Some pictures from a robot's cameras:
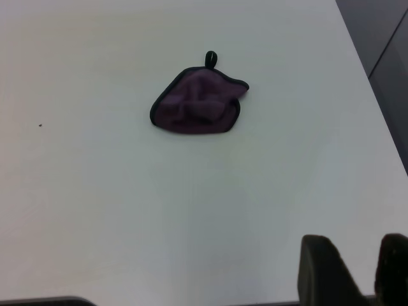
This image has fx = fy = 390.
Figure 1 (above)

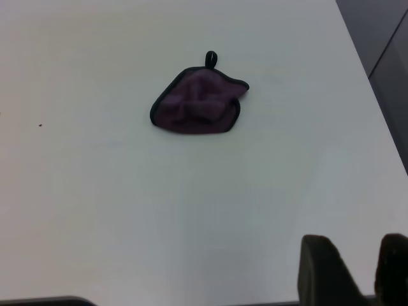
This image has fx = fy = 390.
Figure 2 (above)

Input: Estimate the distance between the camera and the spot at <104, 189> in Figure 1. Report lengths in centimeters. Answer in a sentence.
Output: The camera sees the spot at <104, 189> in Figure 1 at a depth of 53.2 cm.
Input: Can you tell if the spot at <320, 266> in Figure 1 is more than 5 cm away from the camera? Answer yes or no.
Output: Yes
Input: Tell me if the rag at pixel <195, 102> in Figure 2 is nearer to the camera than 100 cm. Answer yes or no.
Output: Yes
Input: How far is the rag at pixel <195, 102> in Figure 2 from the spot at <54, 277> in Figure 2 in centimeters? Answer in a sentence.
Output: distance from the rag at pixel <195, 102> in Figure 2 to the spot at <54, 277> in Figure 2 is roughly 29.6 cm
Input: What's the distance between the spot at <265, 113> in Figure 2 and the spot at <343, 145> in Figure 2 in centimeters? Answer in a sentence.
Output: The spot at <265, 113> in Figure 2 and the spot at <343, 145> in Figure 2 are 12.5 cm apart.
